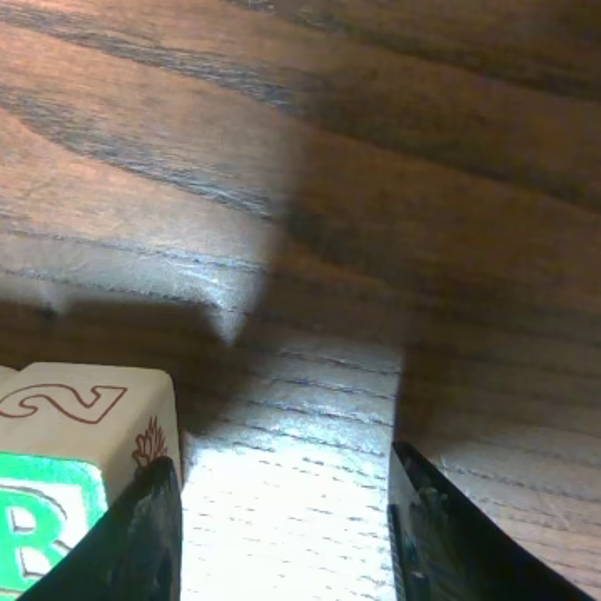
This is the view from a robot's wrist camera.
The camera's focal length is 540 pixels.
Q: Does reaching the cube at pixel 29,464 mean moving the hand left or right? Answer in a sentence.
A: The side of the gripper that the cube at pixel 29,464 is on is the left.
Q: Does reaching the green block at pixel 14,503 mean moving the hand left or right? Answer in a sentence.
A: The side of the gripper that the green block at pixel 14,503 is on is the left.
